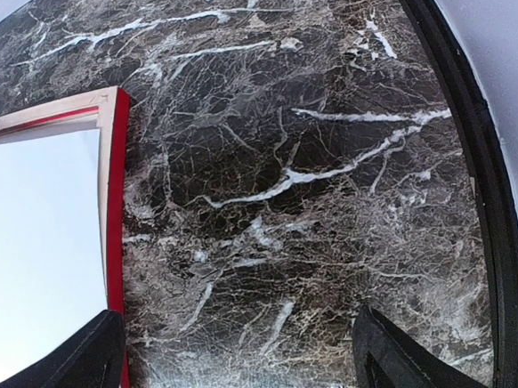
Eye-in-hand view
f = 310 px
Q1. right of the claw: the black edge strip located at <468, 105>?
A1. Yep.

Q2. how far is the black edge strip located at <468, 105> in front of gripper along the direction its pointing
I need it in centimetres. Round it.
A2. 14

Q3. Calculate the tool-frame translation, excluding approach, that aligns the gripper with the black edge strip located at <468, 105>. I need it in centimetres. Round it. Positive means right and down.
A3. [18, -6]

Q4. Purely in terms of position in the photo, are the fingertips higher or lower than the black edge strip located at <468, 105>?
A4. Lower.

